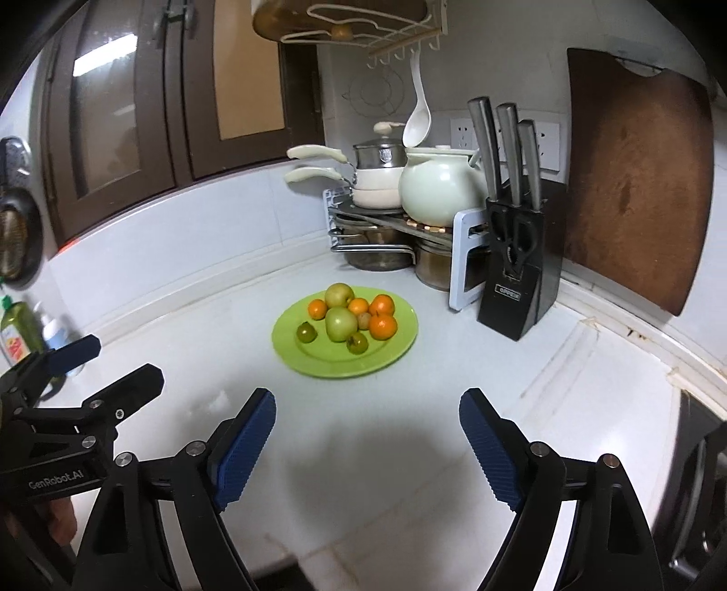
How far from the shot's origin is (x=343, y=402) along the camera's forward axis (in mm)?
319

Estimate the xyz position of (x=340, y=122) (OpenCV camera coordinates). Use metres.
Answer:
(-0.070, -0.474, 0.583)

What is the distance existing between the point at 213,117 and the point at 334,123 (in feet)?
1.00

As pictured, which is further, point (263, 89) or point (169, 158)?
point (263, 89)

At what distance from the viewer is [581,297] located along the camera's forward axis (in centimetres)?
41.1

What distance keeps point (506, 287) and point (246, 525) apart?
43.3 cm

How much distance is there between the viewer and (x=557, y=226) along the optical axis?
313mm

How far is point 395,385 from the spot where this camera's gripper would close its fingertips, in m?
0.22

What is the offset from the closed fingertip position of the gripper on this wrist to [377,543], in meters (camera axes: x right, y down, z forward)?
(0.007, 0.160, 0.051)

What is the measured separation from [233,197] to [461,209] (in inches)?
18.62

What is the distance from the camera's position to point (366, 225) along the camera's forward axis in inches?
21.31

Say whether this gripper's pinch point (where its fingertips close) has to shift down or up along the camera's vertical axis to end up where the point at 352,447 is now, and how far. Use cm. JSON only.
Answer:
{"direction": "down", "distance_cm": 10.4}

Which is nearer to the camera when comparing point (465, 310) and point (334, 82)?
point (465, 310)

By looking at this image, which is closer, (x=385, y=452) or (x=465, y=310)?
(x=385, y=452)

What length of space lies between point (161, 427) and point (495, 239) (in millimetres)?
522

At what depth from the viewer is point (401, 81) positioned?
1.525 feet

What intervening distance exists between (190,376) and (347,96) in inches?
26.94

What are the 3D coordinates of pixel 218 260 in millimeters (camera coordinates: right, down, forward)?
(-346, -120, 577)

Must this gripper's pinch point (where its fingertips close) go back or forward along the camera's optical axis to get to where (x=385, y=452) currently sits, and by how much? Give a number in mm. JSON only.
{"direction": "forward", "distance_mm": 132}

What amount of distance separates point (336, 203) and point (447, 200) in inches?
13.58

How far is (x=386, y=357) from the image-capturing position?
1.169ft

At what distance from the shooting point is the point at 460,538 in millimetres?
173

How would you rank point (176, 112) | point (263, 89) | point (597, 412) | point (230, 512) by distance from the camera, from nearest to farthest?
point (230, 512) < point (597, 412) < point (176, 112) < point (263, 89)

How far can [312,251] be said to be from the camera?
0.69 m

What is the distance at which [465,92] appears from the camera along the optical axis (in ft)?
1.40

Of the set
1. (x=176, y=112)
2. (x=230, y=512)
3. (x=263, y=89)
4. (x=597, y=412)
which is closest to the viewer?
(x=230, y=512)

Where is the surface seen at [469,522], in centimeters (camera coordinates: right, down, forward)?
(9.0, 18.5, 18.5)
